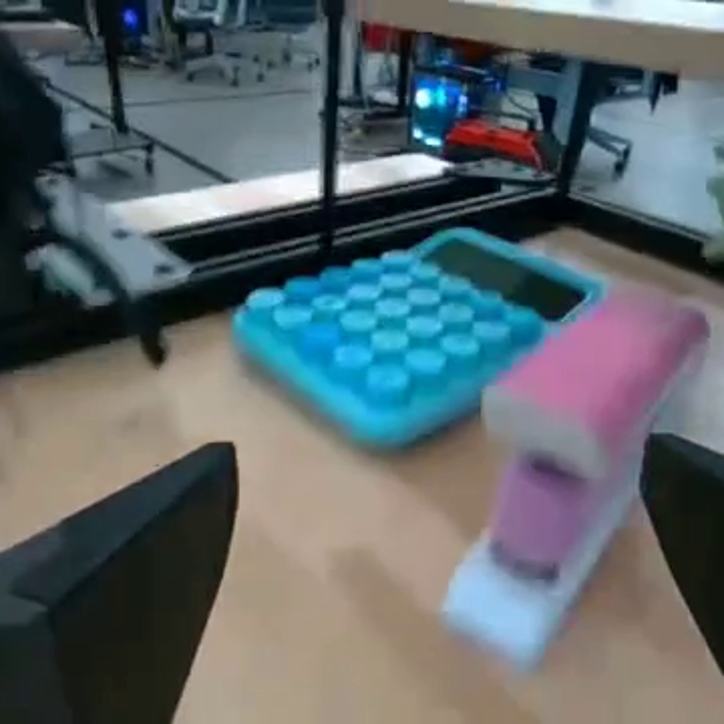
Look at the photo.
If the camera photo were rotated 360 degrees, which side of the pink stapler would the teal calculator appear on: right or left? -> left
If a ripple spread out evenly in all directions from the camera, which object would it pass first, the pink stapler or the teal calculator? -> the pink stapler
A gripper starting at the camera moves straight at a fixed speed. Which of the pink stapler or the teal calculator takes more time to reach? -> the teal calculator
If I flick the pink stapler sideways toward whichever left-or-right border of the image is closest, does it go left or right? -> right
